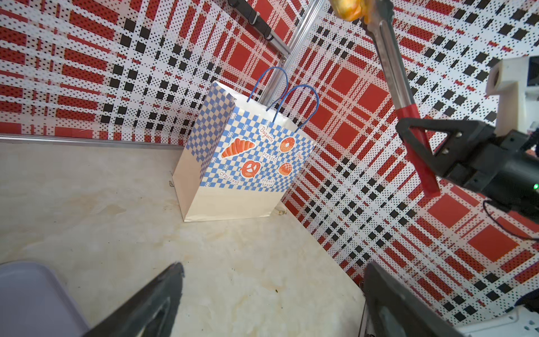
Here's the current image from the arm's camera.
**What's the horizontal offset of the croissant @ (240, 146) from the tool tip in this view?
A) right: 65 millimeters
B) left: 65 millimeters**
B

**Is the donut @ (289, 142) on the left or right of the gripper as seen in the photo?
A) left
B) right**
B

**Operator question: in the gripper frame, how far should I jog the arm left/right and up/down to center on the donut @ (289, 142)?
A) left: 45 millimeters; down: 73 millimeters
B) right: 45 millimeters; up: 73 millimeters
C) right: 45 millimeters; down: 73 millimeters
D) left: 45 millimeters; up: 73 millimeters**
C

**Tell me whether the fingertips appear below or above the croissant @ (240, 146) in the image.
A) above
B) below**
B

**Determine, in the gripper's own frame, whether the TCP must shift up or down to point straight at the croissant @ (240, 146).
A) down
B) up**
A

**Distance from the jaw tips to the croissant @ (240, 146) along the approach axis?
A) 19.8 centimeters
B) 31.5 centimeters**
B

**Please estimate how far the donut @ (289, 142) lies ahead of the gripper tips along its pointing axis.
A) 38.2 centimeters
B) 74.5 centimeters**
A

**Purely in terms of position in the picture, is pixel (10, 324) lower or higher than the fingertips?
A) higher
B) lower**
B

